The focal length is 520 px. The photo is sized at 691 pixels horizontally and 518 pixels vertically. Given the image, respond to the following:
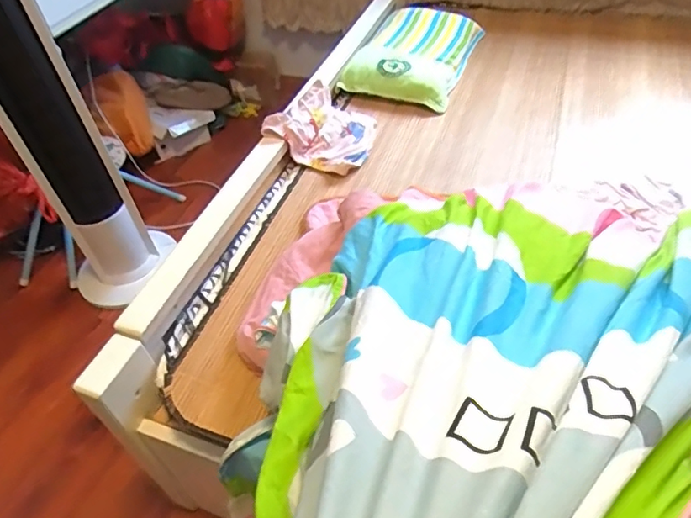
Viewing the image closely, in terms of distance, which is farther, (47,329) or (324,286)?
(47,329)

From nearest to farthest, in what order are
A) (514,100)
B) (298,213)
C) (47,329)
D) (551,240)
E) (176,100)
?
(551,240) → (298,213) → (514,100) → (47,329) → (176,100)

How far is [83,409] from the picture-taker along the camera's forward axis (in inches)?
43.78

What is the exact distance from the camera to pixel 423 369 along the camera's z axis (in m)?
0.49

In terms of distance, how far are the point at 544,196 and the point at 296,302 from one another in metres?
0.41

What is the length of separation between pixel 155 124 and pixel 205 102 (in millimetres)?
197

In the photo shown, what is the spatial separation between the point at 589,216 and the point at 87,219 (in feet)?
3.76

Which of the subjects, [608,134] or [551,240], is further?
[608,134]

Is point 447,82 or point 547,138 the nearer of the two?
point 547,138

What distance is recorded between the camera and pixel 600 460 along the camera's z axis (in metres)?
0.36

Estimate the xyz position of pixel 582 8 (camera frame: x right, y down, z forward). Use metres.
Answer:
(0.722, -0.760, 1.580)

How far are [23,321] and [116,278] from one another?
0.28 metres

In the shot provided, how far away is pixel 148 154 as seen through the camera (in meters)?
1.77

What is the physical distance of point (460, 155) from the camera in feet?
3.67

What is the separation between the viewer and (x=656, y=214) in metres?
0.94

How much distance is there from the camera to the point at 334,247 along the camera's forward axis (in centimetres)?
86.5

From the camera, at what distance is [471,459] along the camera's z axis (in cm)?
38.1

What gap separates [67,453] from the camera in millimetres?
1085

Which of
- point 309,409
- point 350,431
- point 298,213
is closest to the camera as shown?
point 350,431

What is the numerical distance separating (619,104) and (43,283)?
1590 millimetres

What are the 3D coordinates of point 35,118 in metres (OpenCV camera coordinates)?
(-0.632, -0.287, 1.061)

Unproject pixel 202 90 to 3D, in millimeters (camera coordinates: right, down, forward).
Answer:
(-490, -576, 1777)

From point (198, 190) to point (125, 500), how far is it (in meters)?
1.03
